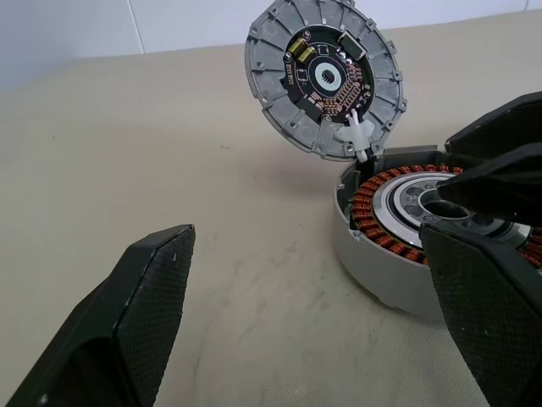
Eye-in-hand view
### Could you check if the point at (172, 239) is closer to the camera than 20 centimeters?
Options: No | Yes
Yes

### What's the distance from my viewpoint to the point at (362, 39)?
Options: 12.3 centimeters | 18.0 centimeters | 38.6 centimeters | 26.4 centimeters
18.0 centimeters

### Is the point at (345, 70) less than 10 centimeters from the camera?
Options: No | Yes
No

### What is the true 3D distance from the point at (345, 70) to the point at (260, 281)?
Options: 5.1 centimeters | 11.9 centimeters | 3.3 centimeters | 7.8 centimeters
11.9 centimeters

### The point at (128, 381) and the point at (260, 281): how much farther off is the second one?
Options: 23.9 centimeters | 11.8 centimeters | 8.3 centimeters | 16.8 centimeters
8.3 centimeters

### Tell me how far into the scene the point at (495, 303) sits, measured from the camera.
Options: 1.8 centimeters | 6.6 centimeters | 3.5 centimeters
6.6 centimeters

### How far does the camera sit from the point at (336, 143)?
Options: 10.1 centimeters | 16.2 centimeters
16.2 centimeters

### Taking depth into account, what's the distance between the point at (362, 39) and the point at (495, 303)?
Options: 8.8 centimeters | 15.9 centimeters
15.9 centimeters

